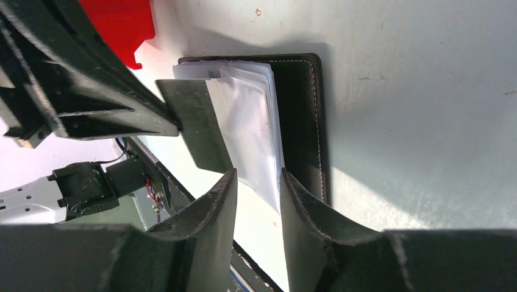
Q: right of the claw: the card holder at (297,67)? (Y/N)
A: Y
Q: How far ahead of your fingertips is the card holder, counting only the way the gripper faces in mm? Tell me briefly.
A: Something like 33 mm.
